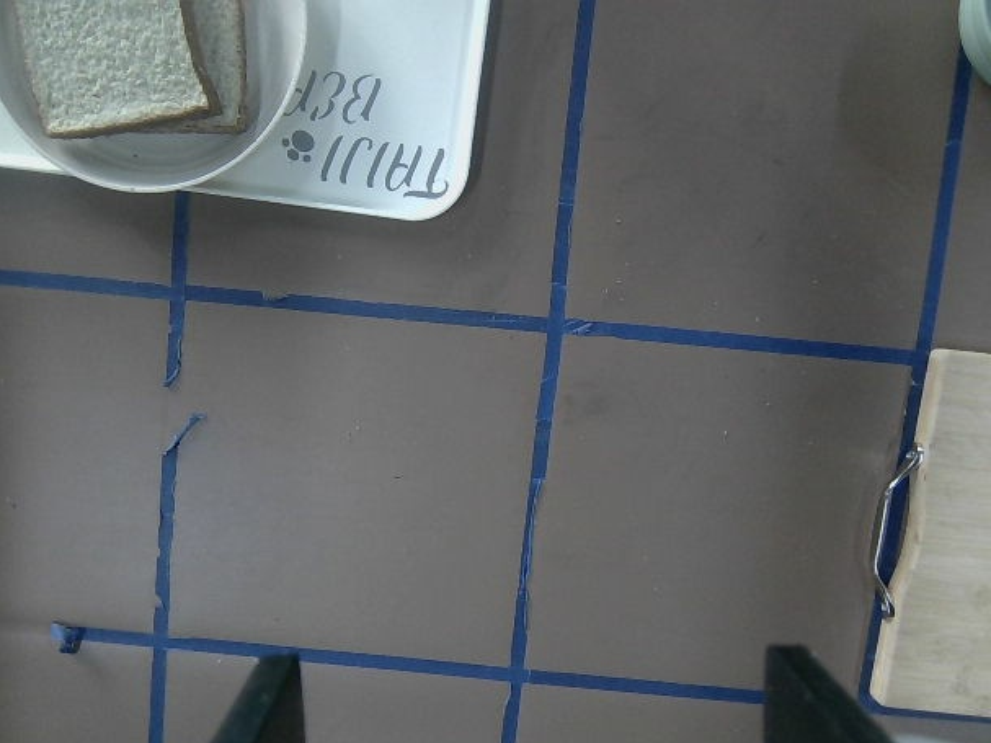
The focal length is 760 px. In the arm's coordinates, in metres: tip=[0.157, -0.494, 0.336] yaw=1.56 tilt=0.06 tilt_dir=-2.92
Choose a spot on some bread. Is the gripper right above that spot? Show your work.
Bread: at (106, 72)
Spot straight below the gripper: (499, 452)
Gap right in the picture ~ -0.225 m
Gap up in the picture ~ 0.234 m
Picture right, in the arm's axes = (cos(yaw), sin(yaw)) = (cos(1.56), sin(1.56)) = (0.011, 1.000)
Picture up, in the arm's axes = (-sin(yaw), cos(yaw)) = (-1.000, 0.011)
Move = gap right * picture right + gap up * picture up = -0.225 * (0.011, 1.000) + 0.234 * (-1.000, 0.011) = (-0.236, -0.222) m
New position = tip + move = (0.157, -0.494) + (-0.236, -0.222) = (-0.079, -0.716) m
Length of the move = sqrt((-0.236)**2 + (-0.222)**2) = 0.324 m
Lined up (within 0.02 m)? 0.324 >= 0.02, so no
